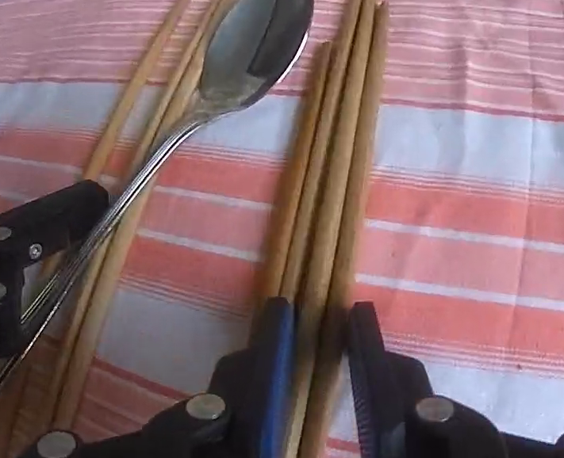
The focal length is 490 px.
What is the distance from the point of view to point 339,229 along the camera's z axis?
14.3cm

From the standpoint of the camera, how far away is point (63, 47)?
0.739 ft

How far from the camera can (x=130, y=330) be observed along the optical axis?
14.7cm

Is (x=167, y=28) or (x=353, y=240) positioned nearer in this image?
(x=353, y=240)

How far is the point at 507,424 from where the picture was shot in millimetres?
108

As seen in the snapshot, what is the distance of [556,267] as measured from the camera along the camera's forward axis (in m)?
0.121

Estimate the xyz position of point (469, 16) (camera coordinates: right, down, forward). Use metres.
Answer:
(0.073, -0.083, 0.167)

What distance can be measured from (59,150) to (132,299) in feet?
0.269

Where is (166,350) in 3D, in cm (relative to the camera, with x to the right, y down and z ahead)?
(-3.5, 3.7, 14.1)

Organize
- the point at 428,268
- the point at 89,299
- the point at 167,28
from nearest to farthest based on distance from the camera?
the point at 428,268 → the point at 89,299 → the point at 167,28

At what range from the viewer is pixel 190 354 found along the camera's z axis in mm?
138

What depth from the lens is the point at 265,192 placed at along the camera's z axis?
156mm

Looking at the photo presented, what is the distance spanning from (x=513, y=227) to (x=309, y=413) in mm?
77

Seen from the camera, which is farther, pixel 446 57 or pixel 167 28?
pixel 167 28

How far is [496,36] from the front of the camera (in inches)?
6.31

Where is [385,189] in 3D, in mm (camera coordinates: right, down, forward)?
(31, -12, 146)

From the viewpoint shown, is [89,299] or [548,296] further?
[89,299]

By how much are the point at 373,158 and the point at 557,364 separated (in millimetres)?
84

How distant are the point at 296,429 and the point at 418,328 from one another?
0.042 m

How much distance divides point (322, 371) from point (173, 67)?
138 millimetres

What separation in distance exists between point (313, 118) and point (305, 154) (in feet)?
0.048

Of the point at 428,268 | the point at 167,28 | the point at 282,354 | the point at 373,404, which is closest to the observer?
the point at 373,404

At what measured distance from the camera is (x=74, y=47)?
0.728 feet
